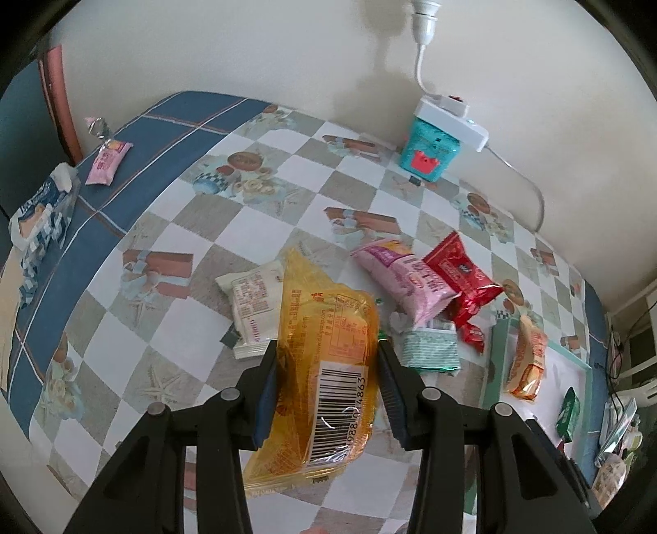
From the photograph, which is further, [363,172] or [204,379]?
[363,172]

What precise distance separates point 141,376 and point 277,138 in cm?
36.9

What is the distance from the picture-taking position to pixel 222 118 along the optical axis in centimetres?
35.6

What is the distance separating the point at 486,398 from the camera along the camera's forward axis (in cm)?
21.9

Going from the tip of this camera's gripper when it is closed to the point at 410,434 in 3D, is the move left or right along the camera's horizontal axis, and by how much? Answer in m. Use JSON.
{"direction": "right", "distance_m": 0.025}

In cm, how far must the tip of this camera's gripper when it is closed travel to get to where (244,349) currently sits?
9.3

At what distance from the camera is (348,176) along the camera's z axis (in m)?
0.334

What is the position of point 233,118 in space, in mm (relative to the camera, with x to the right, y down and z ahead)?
(-168, -291, 358)

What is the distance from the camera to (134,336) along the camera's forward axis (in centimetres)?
18.5

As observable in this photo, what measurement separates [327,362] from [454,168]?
1.491 feet

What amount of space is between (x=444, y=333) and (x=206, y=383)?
22.2 cm

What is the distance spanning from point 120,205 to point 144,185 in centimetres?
4.4

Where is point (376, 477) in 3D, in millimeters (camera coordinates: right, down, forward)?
(44, 175, 174)

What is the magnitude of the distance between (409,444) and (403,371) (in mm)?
31

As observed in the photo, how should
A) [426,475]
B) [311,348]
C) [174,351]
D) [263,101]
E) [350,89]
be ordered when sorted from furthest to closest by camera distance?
[263,101]
[350,89]
[174,351]
[311,348]
[426,475]

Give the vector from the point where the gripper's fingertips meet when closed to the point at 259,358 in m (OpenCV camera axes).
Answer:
(-0.058, 0.030, 0.074)

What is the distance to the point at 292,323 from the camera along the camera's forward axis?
106mm

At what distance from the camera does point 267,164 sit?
12.37 inches

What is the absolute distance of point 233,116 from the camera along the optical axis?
0.362 m

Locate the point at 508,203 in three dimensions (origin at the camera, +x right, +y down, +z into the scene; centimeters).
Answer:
(36.5, -15.9, 39.3)

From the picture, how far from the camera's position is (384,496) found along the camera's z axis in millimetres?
165

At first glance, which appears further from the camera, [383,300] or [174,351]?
[383,300]

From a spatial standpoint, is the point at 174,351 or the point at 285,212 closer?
the point at 174,351

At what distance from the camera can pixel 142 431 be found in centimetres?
5.1

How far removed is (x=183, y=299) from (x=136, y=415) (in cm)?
12.2

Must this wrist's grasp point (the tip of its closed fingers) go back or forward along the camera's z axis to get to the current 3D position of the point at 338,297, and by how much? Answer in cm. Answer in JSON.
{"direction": "back", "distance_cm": 1.9}

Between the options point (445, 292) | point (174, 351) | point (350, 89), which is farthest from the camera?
point (350, 89)
